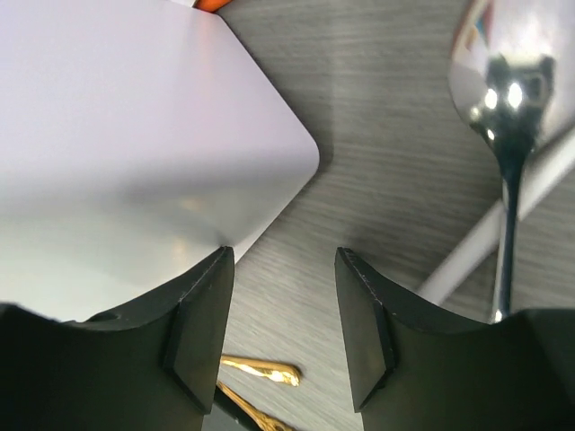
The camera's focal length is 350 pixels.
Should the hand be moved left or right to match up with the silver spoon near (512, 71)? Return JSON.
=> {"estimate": "right"}
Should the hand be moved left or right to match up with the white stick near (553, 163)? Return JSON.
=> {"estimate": "right"}
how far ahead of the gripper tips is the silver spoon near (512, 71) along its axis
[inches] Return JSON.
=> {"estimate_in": 0.3}
